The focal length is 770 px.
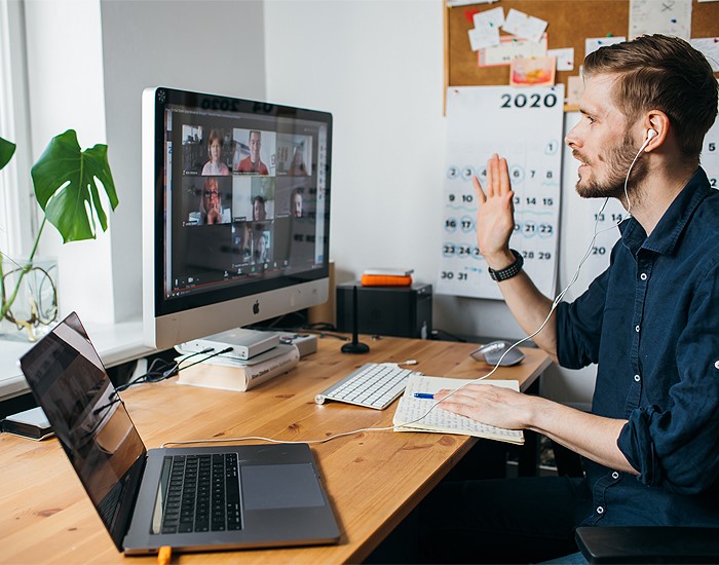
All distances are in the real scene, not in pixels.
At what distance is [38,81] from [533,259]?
1482 mm

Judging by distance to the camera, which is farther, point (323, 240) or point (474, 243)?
point (474, 243)

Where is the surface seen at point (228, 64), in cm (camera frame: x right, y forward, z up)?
(-42, 250, 71)

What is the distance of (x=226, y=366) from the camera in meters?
1.68

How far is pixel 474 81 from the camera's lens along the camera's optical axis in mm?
2336

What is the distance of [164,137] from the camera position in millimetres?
1437

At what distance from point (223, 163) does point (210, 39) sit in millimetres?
971

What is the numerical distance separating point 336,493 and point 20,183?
1436 millimetres

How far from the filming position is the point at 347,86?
8.35ft

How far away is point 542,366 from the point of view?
6.18ft

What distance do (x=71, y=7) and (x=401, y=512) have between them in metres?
1.60

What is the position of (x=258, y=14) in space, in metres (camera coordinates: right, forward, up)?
(-0.34, 2.62, 0.91)

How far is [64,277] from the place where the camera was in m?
2.13

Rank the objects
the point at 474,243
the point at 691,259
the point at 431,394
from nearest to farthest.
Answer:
the point at 691,259 < the point at 431,394 < the point at 474,243

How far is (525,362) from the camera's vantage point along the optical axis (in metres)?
1.90

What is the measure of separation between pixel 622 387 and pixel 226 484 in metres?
0.81

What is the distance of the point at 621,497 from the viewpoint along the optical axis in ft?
4.68

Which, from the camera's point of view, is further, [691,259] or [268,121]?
[268,121]

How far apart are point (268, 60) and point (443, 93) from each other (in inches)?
26.1

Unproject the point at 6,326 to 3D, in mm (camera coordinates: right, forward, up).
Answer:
(-850, 1861, -105)

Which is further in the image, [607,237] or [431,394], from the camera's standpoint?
[607,237]

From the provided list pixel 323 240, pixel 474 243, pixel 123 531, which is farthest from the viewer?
pixel 474 243

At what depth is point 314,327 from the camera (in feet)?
7.86
